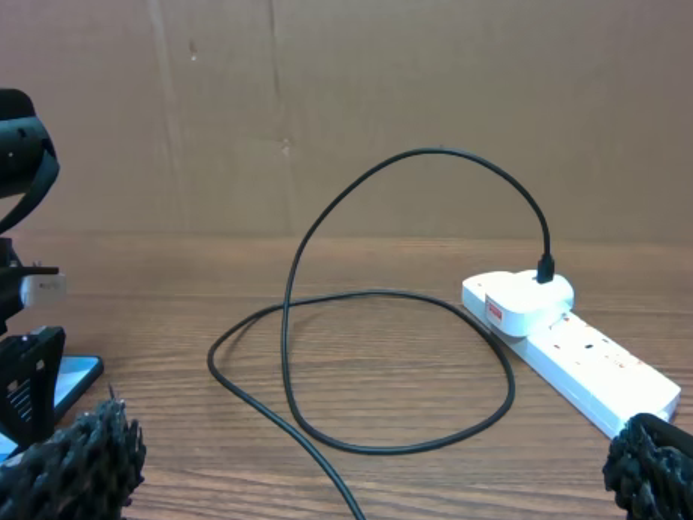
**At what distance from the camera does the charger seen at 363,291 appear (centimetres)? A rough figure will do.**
about 51 cm

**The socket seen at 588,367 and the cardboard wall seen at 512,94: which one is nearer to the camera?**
the socket

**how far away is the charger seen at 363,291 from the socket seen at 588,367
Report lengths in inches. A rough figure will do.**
about 9 in

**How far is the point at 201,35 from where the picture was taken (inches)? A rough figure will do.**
about 23 in

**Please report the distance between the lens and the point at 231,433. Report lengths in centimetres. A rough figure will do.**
about 35 cm

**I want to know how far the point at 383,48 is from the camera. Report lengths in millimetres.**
about 546 mm

